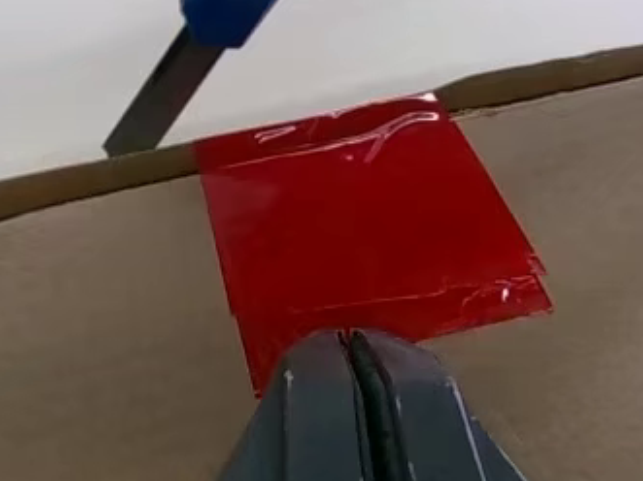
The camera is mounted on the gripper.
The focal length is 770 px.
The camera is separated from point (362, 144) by 13.3 cm.
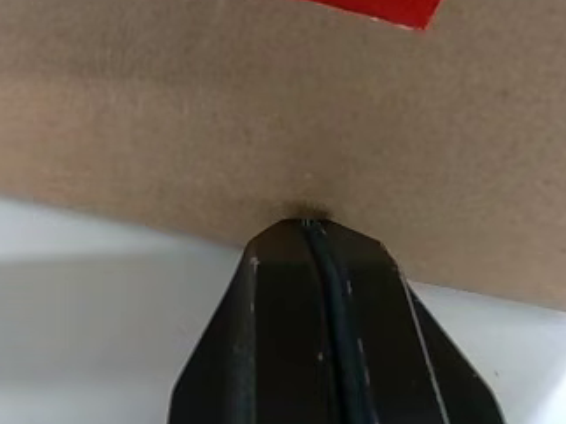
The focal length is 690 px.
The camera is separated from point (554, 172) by 8.1 cm.
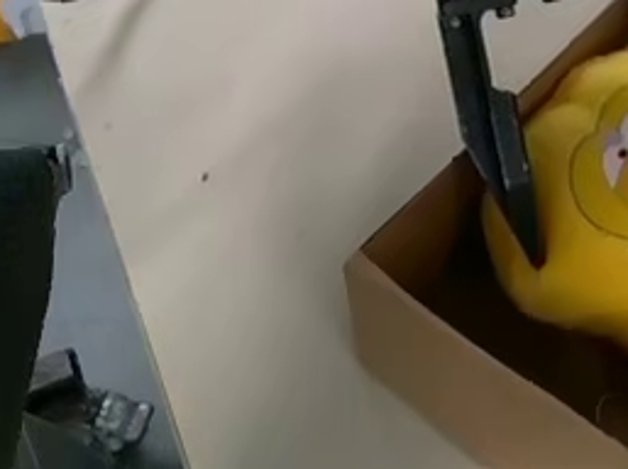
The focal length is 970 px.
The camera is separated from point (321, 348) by 30.2 cm.
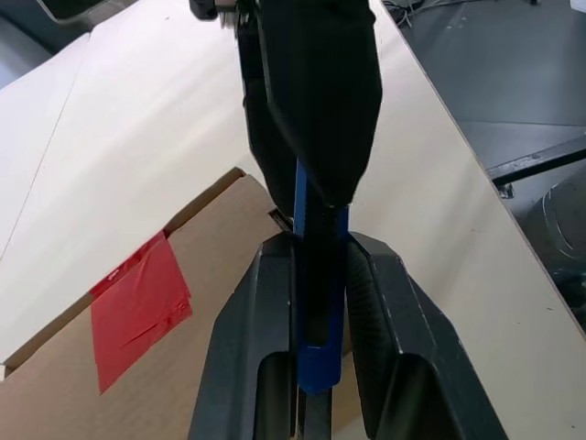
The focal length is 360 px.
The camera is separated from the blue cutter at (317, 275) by 9.0 cm.
